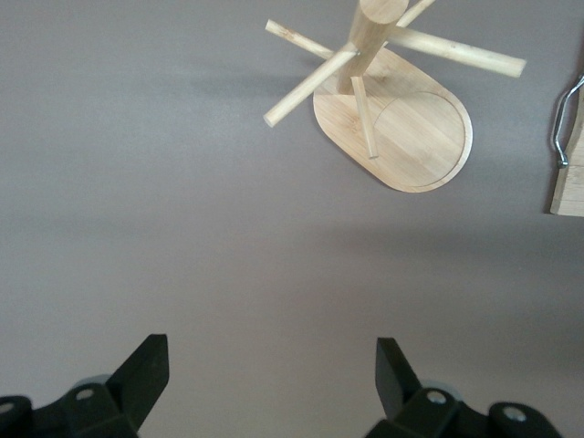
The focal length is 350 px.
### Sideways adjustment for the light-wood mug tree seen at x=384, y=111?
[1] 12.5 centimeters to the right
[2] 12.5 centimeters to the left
[1]

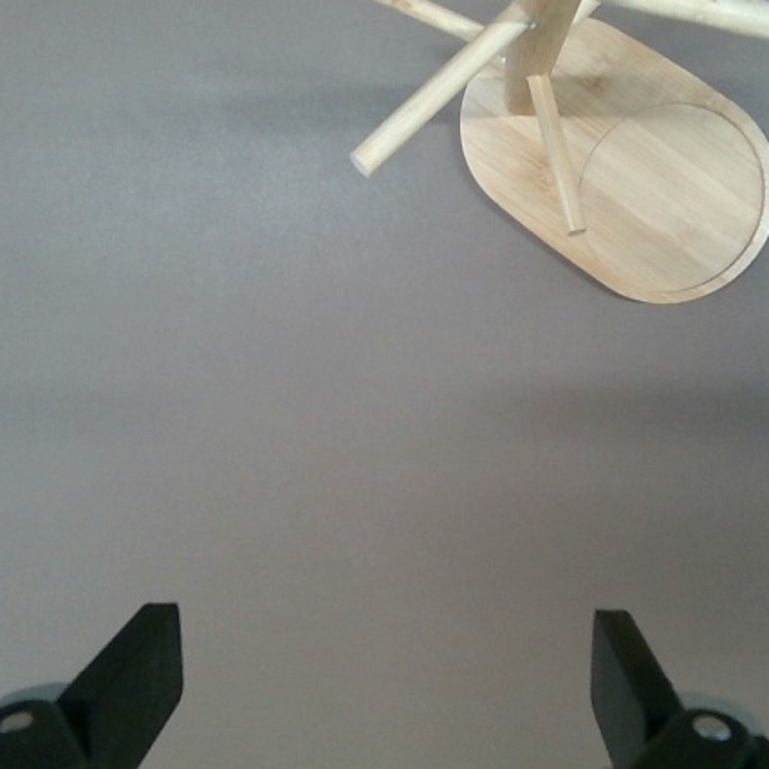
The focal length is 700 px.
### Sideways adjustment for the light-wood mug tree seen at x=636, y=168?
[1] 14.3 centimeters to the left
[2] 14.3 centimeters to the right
[2]

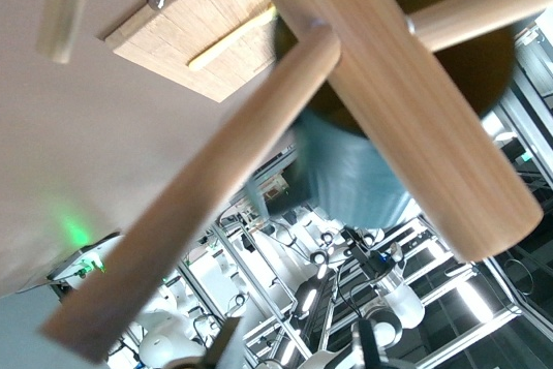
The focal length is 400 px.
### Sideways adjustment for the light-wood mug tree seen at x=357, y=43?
1.8 centimeters to the right

